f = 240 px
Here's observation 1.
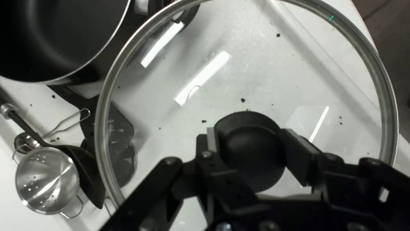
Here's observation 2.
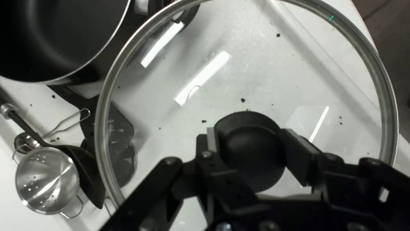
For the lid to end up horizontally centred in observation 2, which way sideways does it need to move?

left

